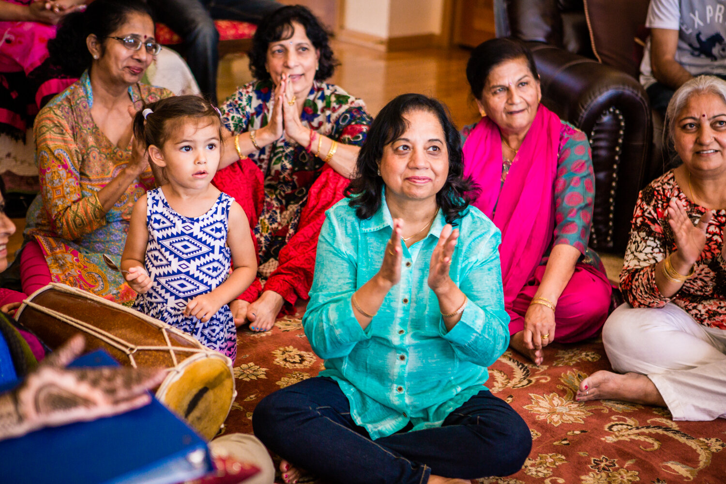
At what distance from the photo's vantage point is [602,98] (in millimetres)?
2648

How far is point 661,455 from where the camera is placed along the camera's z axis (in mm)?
1706

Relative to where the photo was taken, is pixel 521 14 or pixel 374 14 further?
pixel 374 14

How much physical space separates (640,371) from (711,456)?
0.33 m

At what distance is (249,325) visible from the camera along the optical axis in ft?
7.78

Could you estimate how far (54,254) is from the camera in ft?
7.54

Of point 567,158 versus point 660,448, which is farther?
point 567,158

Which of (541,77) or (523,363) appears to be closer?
(523,363)

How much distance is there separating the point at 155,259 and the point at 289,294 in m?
0.69

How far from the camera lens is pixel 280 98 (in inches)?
94.5

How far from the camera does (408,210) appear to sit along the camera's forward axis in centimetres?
160

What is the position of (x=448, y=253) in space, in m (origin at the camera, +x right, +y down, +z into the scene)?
(0.17, 0.02, 1.32)

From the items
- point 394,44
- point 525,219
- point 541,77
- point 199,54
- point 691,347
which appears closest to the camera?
point 691,347

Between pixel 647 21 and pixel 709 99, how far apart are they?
4.63ft

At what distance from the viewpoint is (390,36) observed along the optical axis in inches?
271

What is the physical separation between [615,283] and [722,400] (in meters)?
0.91

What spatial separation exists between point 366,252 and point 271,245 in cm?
111

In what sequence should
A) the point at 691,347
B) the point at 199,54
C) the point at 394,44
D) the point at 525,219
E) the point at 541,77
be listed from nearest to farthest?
the point at 691,347, the point at 525,219, the point at 541,77, the point at 199,54, the point at 394,44

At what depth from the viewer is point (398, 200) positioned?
1.61 meters

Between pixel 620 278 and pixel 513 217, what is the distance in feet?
1.34

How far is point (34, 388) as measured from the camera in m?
0.95

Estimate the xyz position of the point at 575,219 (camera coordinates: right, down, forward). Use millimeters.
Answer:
(725, -77, 2213)

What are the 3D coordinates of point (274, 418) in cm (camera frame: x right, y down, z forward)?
(-20, 40, 148)
